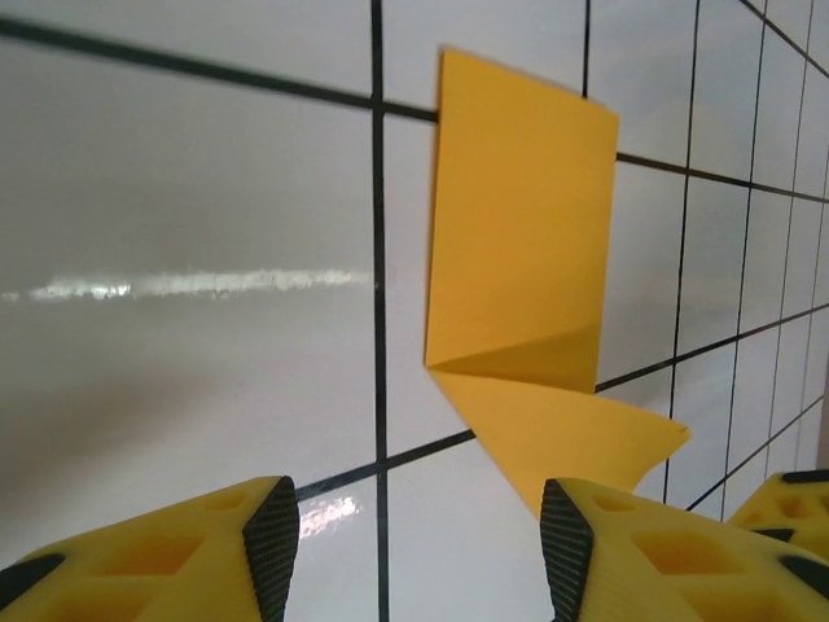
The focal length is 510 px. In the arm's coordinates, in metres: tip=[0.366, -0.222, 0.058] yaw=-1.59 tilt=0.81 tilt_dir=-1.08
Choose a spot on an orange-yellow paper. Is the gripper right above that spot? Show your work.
Orange-yellow paper: pixel (525, 148)
Going straight down, the gripper lands at: (292, 437)
Offset right in the image ≈ 0.088 m
Offset up in the image ≈ 0.083 m
Image right, in the arm's axes = (cos(yaw), sin(yaw)) = (cos(-1.59), sin(-1.59)) = (-0.019, -1.000)
Image up, in the arm's axes = (-sin(yaw), cos(yaw)) = (1.000, -0.019)
Move = offset right · image right + offset up · image up = 0.088 · (-0.019, -1.000) + 0.083 · (1.000, -0.019) = (0.081, -0.090) m
Goal = tip + move = (0.366, -0.222) + (0.081, -0.090) = (0.447, -0.312) m
Distance to move = √(0.081² + (-0.090)²) = 0.121 m
Lined up (within 0.02 m)? 0.121 ≥ 0.02, so no
